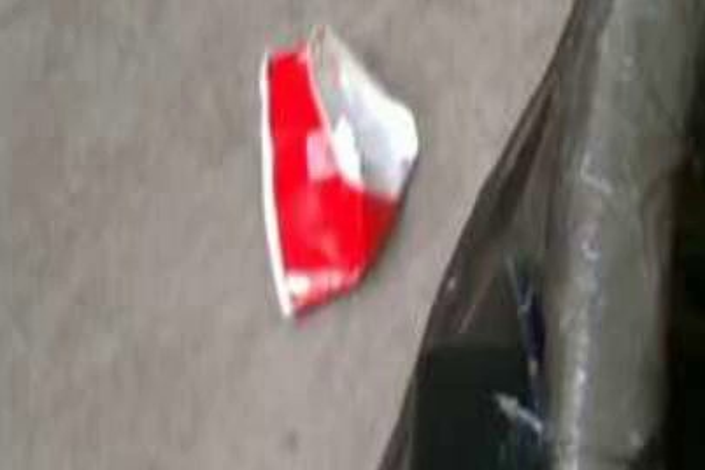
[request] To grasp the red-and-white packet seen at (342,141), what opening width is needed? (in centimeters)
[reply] 10.1 centimeters
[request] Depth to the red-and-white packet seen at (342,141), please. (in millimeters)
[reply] 553 millimeters
